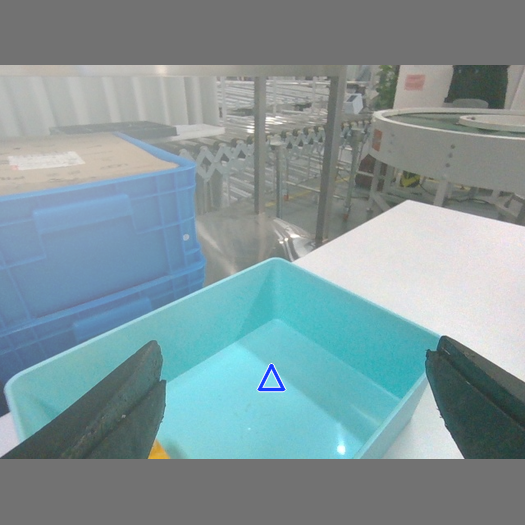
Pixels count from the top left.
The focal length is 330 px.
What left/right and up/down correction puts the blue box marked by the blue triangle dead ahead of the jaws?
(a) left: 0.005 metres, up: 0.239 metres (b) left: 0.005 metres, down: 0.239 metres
(b)
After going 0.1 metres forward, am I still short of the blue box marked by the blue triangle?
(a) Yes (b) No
(a)
